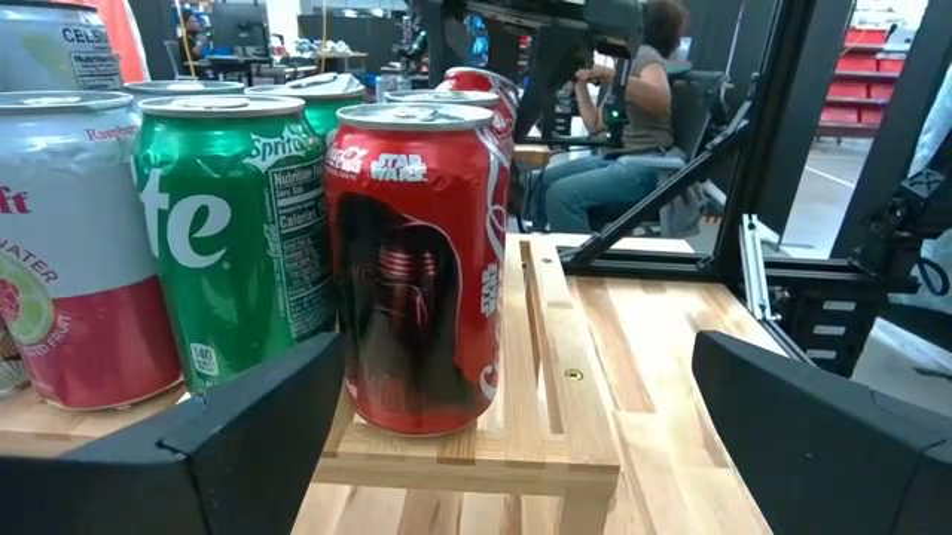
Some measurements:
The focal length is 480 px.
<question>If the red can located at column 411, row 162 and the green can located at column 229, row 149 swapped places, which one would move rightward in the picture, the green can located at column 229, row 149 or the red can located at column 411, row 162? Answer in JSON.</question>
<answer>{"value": "the green can"}</answer>
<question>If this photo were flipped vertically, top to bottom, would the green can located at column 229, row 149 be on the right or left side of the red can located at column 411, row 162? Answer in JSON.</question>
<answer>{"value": "left"}</answer>
